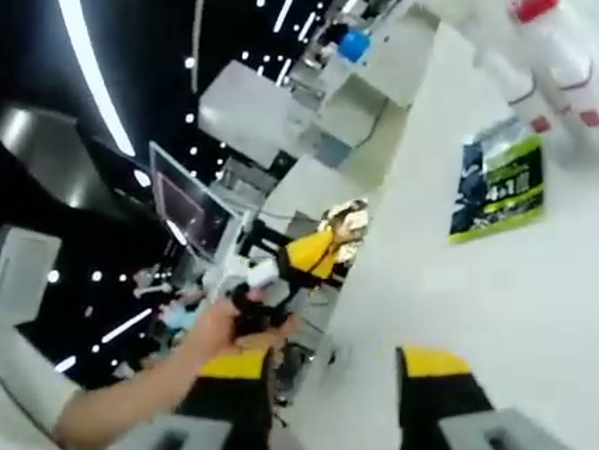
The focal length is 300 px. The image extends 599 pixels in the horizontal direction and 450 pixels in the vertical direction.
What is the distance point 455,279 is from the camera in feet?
0.819

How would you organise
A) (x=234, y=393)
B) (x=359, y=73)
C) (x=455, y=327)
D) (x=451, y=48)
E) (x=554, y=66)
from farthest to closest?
(x=359, y=73)
(x=451, y=48)
(x=455, y=327)
(x=554, y=66)
(x=234, y=393)

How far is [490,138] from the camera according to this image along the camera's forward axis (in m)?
0.286

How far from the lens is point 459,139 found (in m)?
0.355

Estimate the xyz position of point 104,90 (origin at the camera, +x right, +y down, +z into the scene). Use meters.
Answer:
(-1.708, -1.116, 1.911)

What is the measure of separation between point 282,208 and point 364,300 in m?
1.650

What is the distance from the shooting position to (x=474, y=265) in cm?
23.3

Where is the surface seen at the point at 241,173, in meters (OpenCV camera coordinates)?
(-1.117, -0.989, 5.529)

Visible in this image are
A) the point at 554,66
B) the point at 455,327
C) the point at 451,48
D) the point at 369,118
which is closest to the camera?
the point at 554,66

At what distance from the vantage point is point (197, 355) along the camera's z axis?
11.46 inches

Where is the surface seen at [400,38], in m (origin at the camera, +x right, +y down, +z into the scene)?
(0.816, -1.599, 2.029)

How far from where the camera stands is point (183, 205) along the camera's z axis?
64.7 cm

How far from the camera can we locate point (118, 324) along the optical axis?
4312 millimetres

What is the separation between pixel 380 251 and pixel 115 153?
0.707 metres

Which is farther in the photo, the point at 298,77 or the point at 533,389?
the point at 298,77

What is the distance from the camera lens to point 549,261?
0.157 meters

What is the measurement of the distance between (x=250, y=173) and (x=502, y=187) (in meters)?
5.493

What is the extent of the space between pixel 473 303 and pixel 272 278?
188 millimetres

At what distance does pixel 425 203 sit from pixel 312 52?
5442 mm

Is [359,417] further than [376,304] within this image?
No

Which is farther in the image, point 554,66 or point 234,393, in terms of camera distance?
point 554,66

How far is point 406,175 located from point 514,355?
13.98 inches

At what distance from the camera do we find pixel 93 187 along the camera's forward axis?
1.974 ft
